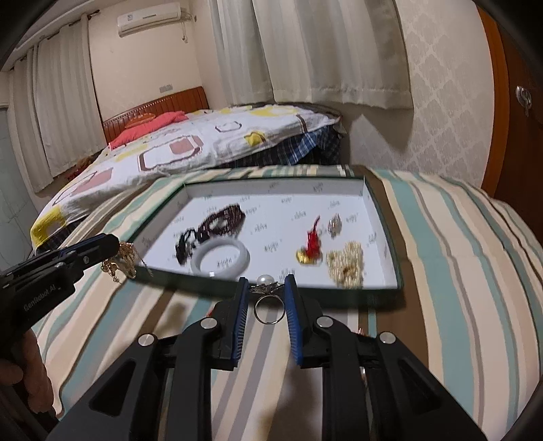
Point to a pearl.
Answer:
(267, 306)

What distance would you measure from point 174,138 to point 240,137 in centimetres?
32.0

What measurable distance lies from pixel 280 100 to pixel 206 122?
1.500 ft

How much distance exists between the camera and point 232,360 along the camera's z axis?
0.064m

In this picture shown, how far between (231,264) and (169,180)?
0.406 meters

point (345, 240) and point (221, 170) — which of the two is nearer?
point (345, 240)

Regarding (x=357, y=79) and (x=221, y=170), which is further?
(x=357, y=79)

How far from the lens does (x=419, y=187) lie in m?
0.303

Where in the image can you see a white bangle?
(220,259)

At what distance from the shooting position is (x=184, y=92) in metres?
2.084

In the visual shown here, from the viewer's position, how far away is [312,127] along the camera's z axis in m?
0.822

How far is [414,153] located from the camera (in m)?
0.629

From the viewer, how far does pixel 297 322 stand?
80 millimetres

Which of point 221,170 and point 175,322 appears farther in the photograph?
point 221,170

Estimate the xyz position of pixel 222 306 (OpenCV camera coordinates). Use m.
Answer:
(-0.020, 0.035, 0.093)

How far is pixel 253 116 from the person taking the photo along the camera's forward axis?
89.8 centimetres

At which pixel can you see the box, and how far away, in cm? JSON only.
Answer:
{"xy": [271, 184], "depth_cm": 34.1}

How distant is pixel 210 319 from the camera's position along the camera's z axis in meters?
0.079

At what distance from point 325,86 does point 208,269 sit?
0.921 meters

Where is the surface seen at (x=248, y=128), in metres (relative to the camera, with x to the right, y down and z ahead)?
(-0.068, -0.434, 0.791)
